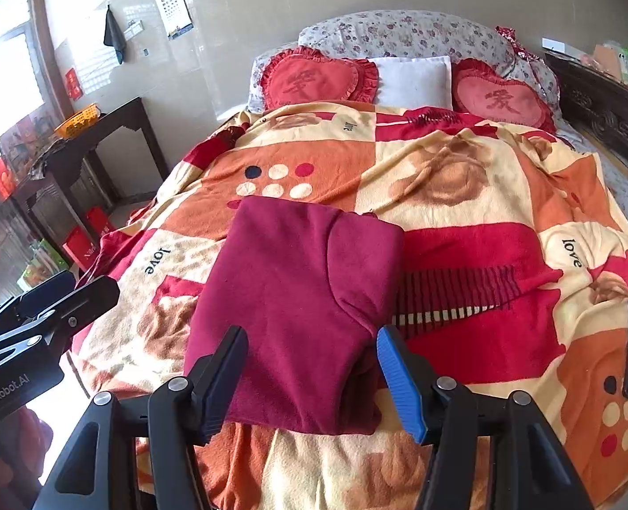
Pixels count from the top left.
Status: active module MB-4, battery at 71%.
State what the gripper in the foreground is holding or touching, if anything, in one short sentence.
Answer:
The gripper's jaws are open and don't appear to be holding anything.
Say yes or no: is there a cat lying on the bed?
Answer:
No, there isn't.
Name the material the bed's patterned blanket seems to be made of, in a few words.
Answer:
Soft, fleecy fabric
I'd like to know which is nearer the camera: the surface at (452, 160) or the surface at (333, 373).
Answer:
the surface at (333, 373)
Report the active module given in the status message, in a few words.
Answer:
MB-4
So which is further, the surface at (324, 267) or the surface at (136, 115)?
Answer:
the surface at (136, 115)
Say how far the spot seen at (295, 300) is from the surface at (531, 362). Measure in metres.
Answer:
0.240 meters
Estimate the distance from the camera to the spot seen at (295, 300). Measure in metres.
Answer:
0.233 meters
